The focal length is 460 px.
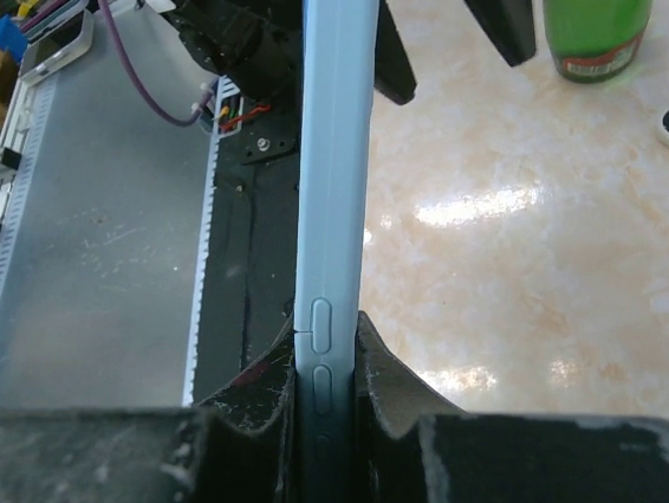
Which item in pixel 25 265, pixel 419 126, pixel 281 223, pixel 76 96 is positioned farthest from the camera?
pixel 76 96

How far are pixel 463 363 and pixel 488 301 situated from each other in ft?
0.164

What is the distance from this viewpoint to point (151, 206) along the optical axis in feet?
1.787

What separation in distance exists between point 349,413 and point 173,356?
0.403m

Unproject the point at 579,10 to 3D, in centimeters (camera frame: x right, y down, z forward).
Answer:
(16.0, -15.7, 29.8)

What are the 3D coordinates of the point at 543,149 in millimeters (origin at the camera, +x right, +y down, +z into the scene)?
(165, -80, 362)

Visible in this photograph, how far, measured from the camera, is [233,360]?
422mm

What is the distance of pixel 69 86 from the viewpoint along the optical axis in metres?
0.733

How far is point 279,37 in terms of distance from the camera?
1.736 feet

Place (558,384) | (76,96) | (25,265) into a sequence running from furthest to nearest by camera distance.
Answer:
(76,96), (25,265), (558,384)

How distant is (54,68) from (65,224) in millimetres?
314

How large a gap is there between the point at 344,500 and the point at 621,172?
1.084ft

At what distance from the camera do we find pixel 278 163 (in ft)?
1.576

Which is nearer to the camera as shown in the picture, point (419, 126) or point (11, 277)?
point (419, 126)

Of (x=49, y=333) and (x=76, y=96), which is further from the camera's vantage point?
(x=76, y=96)

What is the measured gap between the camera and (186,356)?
0.448 meters

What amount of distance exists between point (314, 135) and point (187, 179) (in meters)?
0.485

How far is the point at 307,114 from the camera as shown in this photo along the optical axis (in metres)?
0.082

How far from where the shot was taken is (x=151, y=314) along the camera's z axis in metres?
0.486

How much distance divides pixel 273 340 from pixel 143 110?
0.392 metres

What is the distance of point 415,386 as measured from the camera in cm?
8.7

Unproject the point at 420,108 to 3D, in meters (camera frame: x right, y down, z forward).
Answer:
(0.079, -0.132, 0.428)

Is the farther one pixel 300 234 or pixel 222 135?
pixel 222 135
